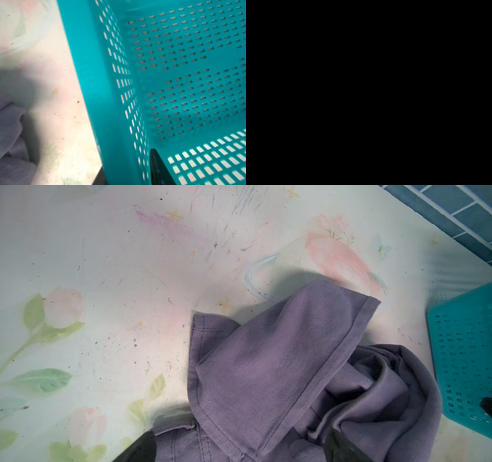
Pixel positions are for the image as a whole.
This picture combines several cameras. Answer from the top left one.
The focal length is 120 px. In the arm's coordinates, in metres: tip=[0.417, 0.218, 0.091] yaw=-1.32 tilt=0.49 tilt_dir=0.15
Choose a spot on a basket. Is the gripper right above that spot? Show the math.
Basket: at (88, 70)
Going straight down, the gripper lands at: (127, 129)
Gap right in the image ≈ -0.021 m
Gap up in the image ≈ 0.058 m
Image right, in the arm's axes = (cos(yaw), sin(yaw)) = (cos(-1.32), sin(-1.32)) = (0.248, -0.969)
Image up, in the arm's axes = (-sin(yaw), cos(yaw)) = (0.969, 0.248)
Move = gap right × image right + gap up × image up = -0.021 × (0.248, -0.969) + 0.058 × (0.969, 0.248) = (0.051, 0.035) m
Goal = tip + move = (0.417, 0.218) + (0.051, 0.035) = (0.468, 0.253) m
Length of the move = √(0.051² + 0.035²) = 0.062 m
Lined up (within 0.02 m)? 0.062 ≥ 0.02, so no
